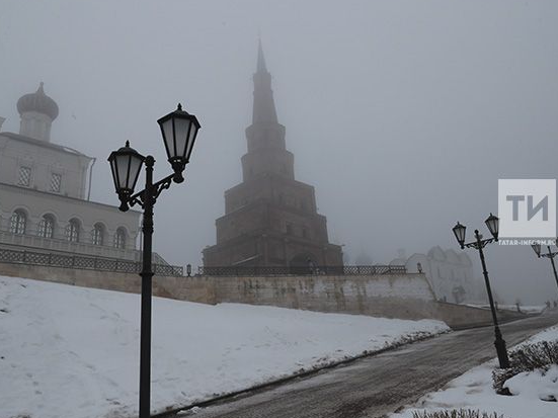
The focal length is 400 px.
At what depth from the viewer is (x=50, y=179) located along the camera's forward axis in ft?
114

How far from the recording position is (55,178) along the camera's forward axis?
116ft

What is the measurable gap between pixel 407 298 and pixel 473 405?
75.2 feet

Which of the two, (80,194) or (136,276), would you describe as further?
(80,194)

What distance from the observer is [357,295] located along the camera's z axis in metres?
28.3

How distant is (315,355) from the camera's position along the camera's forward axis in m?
17.1

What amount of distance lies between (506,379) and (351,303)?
63.6ft

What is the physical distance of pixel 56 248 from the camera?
28.7m

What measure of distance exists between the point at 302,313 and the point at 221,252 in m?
16.8

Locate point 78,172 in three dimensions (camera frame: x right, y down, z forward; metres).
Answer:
(-18.97, -3.44, 36.70)

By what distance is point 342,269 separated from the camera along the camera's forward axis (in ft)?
97.9

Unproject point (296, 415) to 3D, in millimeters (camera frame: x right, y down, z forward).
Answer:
(383, 4642, 8931)

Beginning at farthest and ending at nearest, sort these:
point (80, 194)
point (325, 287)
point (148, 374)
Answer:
point (80, 194)
point (325, 287)
point (148, 374)

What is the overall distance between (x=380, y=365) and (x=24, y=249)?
2511 cm

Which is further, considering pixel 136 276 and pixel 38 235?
pixel 38 235

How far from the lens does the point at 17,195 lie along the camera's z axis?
93.6ft

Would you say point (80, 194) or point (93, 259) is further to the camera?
point (80, 194)

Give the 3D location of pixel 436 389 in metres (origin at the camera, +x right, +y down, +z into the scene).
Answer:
(3.82, 4.37, 9.77)

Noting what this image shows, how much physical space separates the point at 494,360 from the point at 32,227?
29740 millimetres

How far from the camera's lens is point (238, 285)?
25372 millimetres

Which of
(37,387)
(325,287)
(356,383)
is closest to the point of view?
(37,387)

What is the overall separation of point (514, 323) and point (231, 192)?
28.9 m

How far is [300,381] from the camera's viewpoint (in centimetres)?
1348
